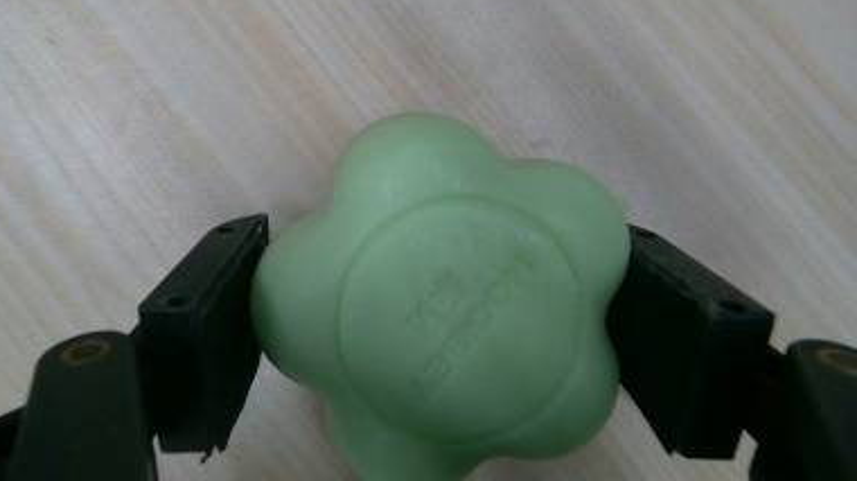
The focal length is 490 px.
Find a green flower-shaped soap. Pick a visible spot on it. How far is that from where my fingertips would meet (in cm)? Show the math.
Where the fingertips would meet: pixel (416, 238), depth ≈ 11.2 cm
Green flower-shaped soap: pixel (434, 287), depth ≈ 6.7 cm
Ahead = object depth − fingertip depth = 6.7 − 11.2 = -4.5 cm
Right of the fingertips ≈ -0.1 cm
Down from the fingertips ≈ 0.4 cm
Distance = √(ahead² + right² + down²) = √((-4.5)² + (-0.1)² + 0.4²) = 4.5 cm
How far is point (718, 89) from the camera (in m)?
0.114
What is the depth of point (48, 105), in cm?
11.0
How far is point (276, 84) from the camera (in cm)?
11.1
